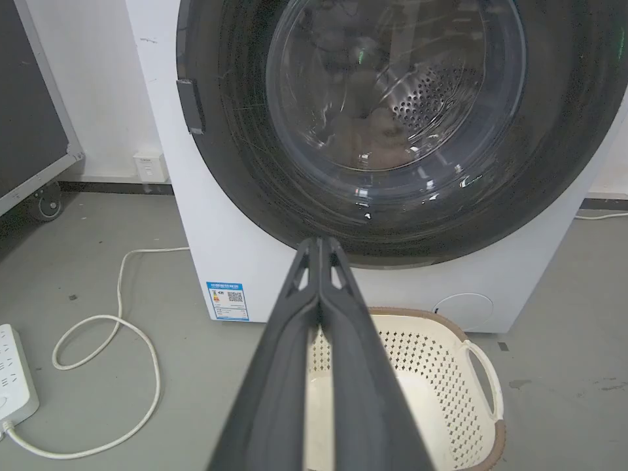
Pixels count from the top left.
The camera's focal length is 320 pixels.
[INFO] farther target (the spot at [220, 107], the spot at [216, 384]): the spot at [216, 384]
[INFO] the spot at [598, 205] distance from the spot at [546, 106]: 95.7 cm
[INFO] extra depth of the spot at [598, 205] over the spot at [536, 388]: 43.1 cm
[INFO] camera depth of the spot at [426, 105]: 42.3 cm
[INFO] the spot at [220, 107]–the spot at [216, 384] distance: 48.1 cm
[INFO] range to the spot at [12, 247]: 92.9 cm
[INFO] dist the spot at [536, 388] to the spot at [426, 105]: 54.9 cm
